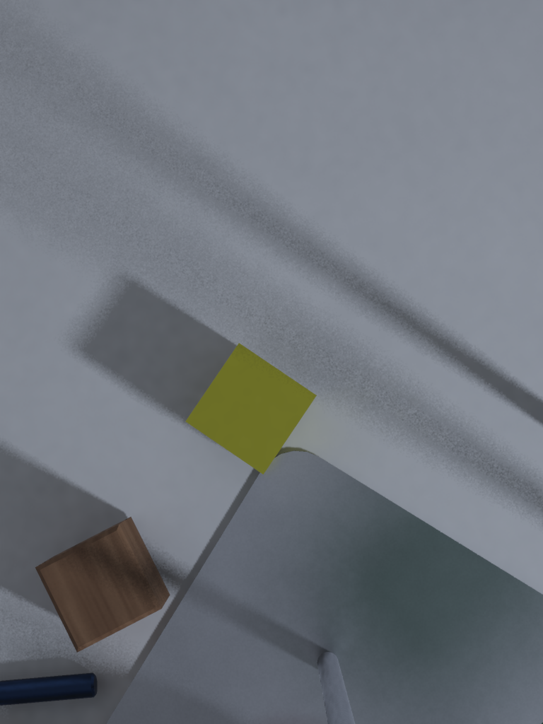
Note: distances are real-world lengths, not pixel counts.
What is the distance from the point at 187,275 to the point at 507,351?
0.124m

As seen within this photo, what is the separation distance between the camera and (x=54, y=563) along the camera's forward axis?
35.4cm

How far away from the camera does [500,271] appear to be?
1.285 feet

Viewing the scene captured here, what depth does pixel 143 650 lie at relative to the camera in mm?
384

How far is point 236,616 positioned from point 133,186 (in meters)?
0.165

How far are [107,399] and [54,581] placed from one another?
7.1cm

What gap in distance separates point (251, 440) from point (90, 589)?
7.4 centimetres

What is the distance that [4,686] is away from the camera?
376 mm

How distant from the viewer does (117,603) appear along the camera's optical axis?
353 mm

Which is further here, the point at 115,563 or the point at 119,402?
the point at 119,402

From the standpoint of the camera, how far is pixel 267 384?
0.363 m

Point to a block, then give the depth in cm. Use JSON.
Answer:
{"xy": [251, 408], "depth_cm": 36.3}

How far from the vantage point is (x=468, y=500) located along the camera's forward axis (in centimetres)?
38.7

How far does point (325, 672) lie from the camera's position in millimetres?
354

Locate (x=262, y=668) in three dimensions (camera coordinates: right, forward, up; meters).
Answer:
(-0.003, 0.382, -0.113)

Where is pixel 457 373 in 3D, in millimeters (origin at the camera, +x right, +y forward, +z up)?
(70, 389, -4)

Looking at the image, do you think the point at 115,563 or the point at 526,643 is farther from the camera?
the point at 526,643
